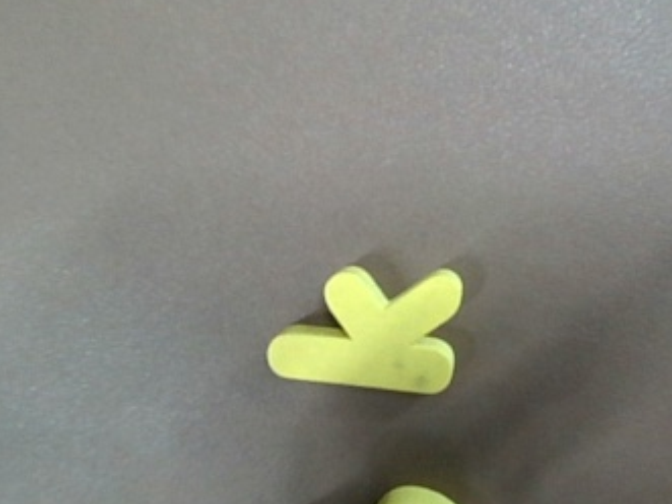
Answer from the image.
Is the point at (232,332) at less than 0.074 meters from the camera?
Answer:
no
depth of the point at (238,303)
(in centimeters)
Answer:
15.2 centimeters.
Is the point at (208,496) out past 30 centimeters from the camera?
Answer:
no
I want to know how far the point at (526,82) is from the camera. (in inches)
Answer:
I'd estimate 5.4 inches.
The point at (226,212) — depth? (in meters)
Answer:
Approximately 0.150 meters.
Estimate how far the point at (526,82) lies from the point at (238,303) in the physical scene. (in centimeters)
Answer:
About 6.7 centimeters apart.
